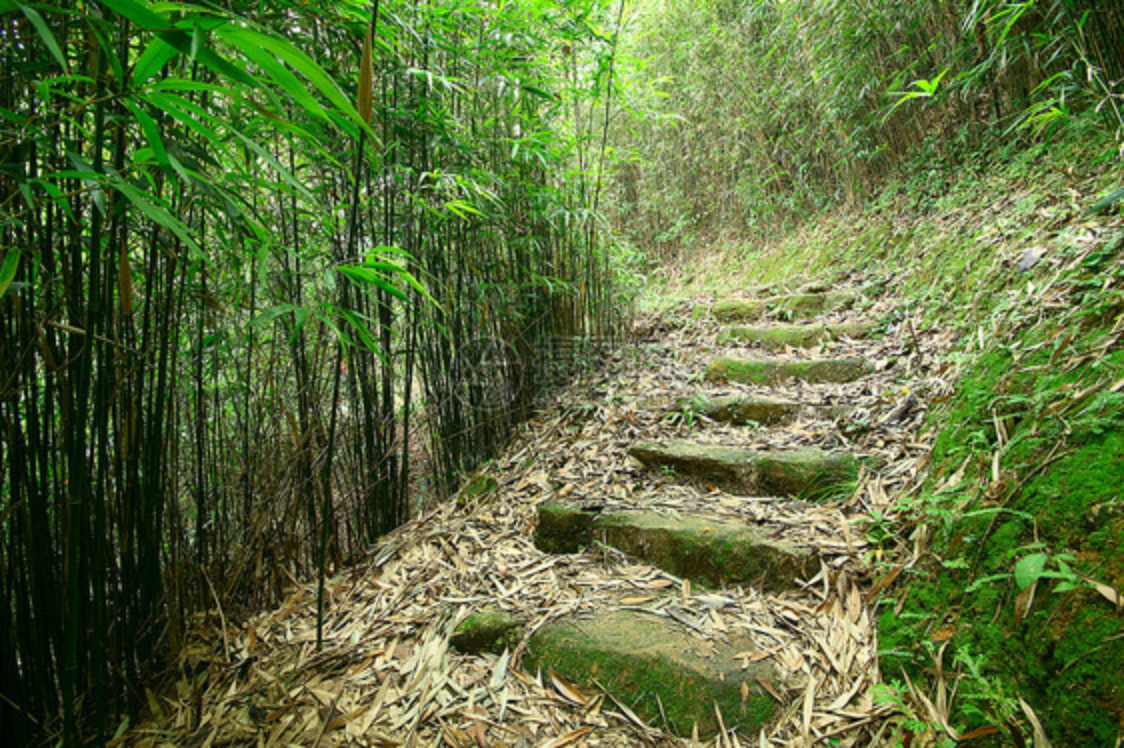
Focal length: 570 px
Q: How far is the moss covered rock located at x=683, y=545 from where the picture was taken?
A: 1.57 metres
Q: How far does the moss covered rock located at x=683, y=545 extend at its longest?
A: 0.76 metres
